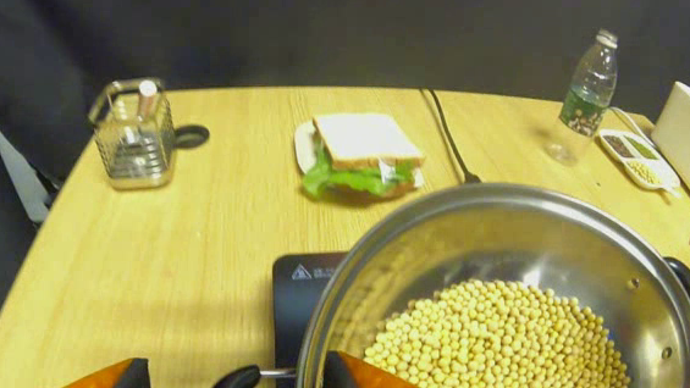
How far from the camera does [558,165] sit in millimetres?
566

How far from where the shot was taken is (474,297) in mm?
240

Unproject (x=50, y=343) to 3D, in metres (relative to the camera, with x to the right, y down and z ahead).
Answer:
(-0.233, 0.146, 0.233)

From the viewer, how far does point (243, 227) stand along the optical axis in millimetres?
380

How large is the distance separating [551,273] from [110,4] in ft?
2.392

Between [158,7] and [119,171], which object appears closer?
[119,171]

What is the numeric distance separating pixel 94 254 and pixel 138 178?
0.364 feet

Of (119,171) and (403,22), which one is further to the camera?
(403,22)

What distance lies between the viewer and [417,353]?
0.680 feet

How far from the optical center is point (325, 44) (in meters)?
0.624

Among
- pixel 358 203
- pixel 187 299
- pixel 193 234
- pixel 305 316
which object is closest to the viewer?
pixel 305 316

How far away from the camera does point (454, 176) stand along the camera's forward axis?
19.64 inches

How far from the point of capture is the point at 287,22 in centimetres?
58.4

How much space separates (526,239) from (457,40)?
0.530 m

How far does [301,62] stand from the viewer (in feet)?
2.112

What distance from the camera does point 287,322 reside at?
252 mm

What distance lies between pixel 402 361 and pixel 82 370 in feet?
0.785

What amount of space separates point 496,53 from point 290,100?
412 mm

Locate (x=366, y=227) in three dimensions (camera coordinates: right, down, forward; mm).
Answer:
(24, 39, 406)

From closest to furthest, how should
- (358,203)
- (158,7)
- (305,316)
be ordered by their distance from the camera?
(305,316) → (358,203) → (158,7)

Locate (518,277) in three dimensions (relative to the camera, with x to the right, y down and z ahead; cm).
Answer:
(12.7, 6.4, 25.3)

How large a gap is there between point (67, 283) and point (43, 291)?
2.7cm

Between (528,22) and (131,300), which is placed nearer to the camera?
(131,300)
